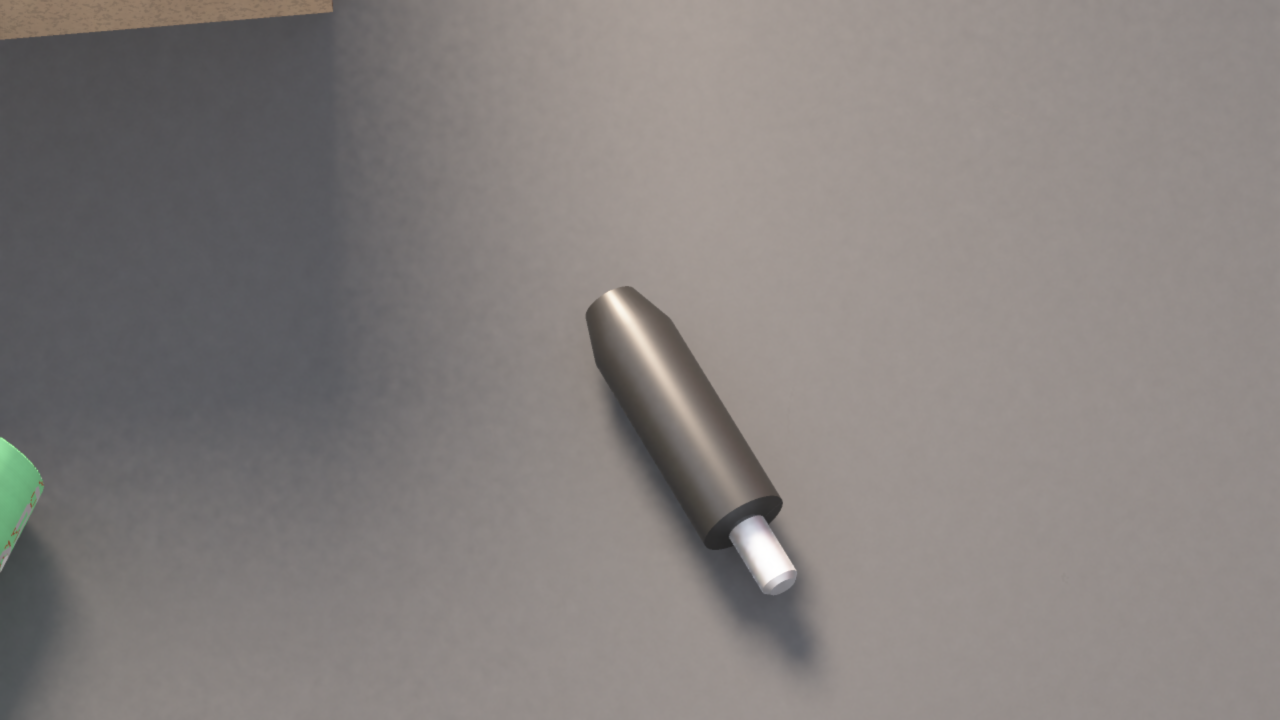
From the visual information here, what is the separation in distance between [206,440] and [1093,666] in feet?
0.422

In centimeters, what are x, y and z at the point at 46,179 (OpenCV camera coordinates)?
(-8.6, -2.6, 65.8)

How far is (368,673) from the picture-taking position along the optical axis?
2.041ft

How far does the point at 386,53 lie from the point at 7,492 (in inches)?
3.71

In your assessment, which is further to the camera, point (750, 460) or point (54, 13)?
point (54, 13)

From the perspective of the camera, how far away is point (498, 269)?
0.649 m

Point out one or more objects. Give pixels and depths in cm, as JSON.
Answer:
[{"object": "plug", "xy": [688, 433], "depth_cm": 62.3}]

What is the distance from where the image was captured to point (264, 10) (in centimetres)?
66.7

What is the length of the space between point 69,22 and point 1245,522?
0.187 metres

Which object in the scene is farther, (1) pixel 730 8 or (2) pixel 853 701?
(1) pixel 730 8

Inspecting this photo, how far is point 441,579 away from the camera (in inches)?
24.72

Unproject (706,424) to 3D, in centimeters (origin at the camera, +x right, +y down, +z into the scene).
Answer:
(0.9, 0.9, 62.3)

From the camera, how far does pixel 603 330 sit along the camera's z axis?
2.074 ft

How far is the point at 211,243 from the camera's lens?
2.140 ft

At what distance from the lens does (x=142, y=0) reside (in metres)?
0.662

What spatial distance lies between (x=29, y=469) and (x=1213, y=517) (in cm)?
16.4

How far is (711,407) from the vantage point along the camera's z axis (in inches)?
24.62
